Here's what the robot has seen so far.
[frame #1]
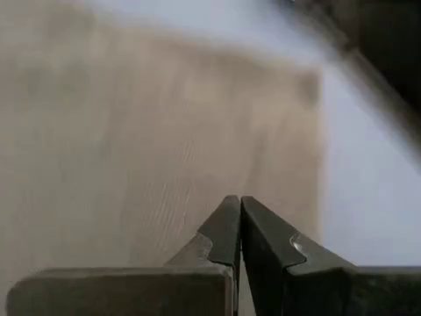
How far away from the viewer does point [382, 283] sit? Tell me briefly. Estimated at 3.5 centimetres.
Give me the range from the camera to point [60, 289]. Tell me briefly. Close to 3.6 centimetres.
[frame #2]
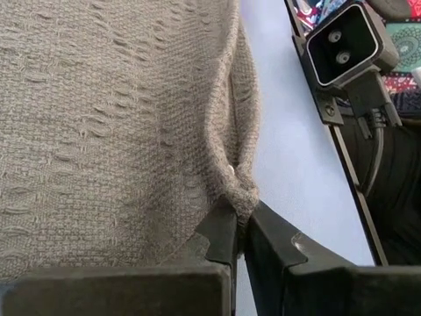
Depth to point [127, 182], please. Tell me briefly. Point [127, 182] sits about 12.5 centimetres away.
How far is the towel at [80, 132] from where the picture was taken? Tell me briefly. It's about 12.1 centimetres away.
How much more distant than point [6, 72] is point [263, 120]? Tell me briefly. Point [263, 120] is 5.2 centimetres farther back.
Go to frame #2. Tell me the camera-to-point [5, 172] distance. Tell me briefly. 10.5 centimetres, roughly.
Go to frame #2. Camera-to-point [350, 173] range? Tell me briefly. About 19.1 centimetres from the camera.
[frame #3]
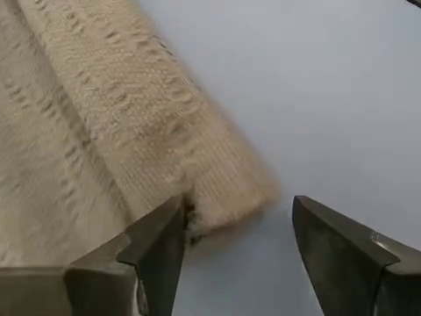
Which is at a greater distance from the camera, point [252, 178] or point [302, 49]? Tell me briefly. Probably point [302, 49].
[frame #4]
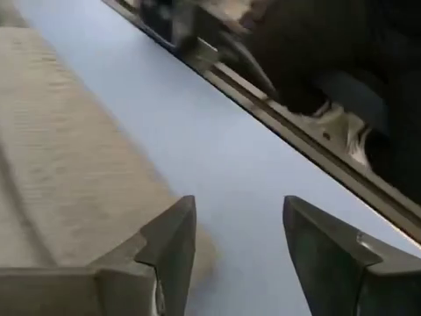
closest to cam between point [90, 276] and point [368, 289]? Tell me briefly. Point [90, 276].
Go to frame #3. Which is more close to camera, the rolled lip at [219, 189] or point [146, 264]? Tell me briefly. Point [146, 264] is nearer.
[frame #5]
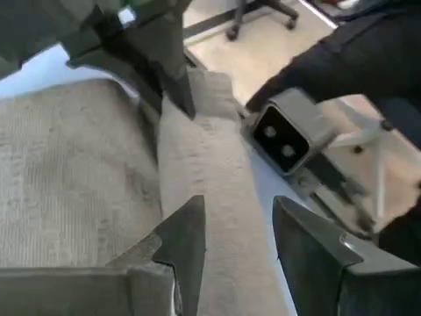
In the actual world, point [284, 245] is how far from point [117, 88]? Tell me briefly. It comes to 18.8 centimetres.
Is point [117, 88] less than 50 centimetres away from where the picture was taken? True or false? True
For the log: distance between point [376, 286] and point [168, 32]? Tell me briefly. Straight line: 16.9 centimetres.
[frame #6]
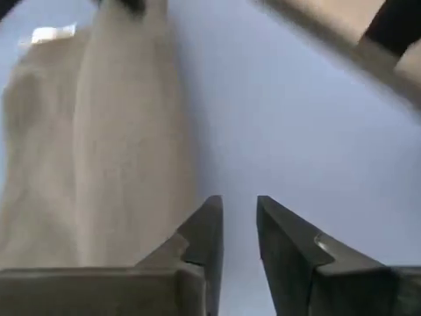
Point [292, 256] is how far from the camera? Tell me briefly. Point [292, 256] sits about 6.8 centimetres away.
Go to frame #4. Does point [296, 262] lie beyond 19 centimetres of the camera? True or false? False
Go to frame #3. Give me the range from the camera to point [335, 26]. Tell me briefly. 13.8 centimetres.
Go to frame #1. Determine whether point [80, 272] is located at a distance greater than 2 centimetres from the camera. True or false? True
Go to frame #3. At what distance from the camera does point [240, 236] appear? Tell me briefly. I'd say 12.2 centimetres.
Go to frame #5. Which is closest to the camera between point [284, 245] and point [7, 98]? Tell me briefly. Should be point [284, 245].
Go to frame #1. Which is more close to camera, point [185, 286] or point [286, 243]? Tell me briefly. Point [185, 286] is nearer.
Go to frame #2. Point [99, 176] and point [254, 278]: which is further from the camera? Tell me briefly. Looks like point [99, 176].
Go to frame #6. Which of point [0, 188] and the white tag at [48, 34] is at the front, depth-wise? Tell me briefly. Point [0, 188] is closer.
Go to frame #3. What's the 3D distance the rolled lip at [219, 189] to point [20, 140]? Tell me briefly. ~10.1 centimetres
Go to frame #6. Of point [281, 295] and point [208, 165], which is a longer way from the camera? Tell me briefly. The more distant is point [208, 165].
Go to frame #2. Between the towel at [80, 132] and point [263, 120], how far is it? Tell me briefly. Best guess: 9.9 centimetres.
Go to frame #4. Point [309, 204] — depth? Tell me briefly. Roughly 9.6 centimetres.
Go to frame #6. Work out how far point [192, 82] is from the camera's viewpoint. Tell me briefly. 22.2 centimetres.
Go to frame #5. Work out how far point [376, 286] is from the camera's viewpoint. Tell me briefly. Somewhere near 4.8 centimetres.
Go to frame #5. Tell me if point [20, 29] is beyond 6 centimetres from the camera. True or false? True
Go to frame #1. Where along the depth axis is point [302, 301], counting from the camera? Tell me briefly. The camera is 5.0 centimetres from point [302, 301].
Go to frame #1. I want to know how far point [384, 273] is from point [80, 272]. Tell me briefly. Around 3.8 centimetres, point to point.
